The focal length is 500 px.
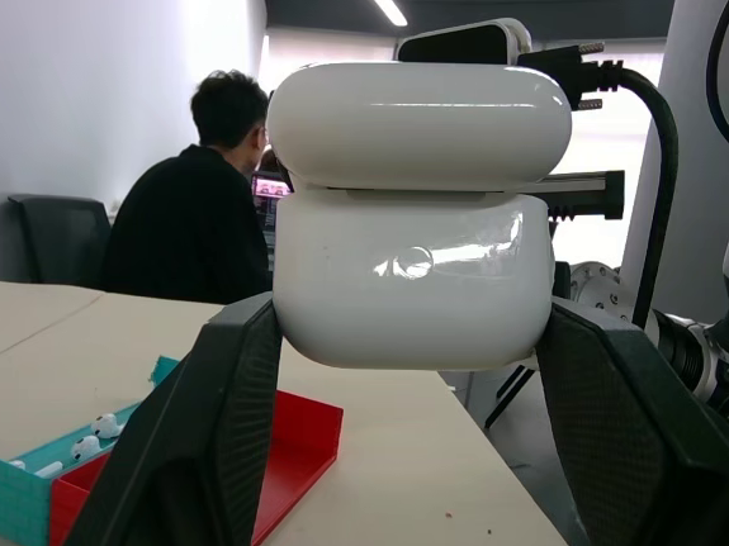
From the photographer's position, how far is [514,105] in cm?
7.9

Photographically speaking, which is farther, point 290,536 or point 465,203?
point 290,536

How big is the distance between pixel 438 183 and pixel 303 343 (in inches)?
1.47

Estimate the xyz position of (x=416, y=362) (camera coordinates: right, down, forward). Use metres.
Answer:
(0.009, 0.016, 0.091)

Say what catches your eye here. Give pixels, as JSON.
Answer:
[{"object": "person", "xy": [198, 219]}]

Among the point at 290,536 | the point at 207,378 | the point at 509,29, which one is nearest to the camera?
the point at 207,378

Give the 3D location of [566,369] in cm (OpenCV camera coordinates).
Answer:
(3.4, 1.6, 8.4)

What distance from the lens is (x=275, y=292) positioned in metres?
0.09

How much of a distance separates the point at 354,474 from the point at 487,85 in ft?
1.06

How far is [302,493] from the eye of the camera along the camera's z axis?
0.31 m

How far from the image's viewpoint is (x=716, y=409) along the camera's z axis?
0.30m

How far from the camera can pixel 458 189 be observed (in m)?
0.09

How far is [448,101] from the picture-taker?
0.08 metres

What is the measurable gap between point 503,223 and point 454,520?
0.29 m

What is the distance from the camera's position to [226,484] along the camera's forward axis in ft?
0.21

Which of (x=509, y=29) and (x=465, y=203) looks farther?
(x=509, y=29)

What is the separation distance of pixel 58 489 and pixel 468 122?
24.9 centimetres

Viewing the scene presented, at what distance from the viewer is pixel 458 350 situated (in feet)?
0.29
